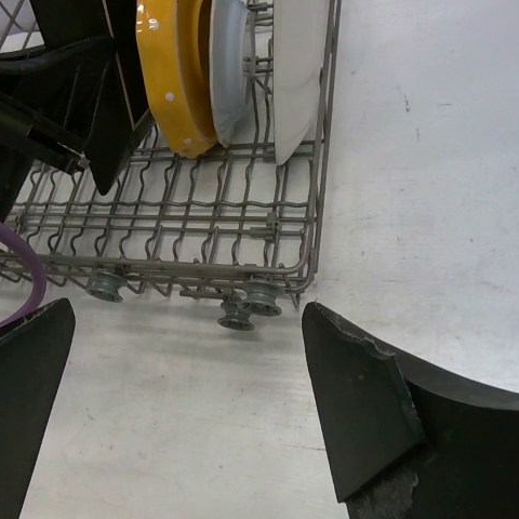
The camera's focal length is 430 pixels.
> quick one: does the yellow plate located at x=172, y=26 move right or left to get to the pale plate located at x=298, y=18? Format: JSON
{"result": "right"}
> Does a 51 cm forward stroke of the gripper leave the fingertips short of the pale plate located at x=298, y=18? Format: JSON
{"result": false}
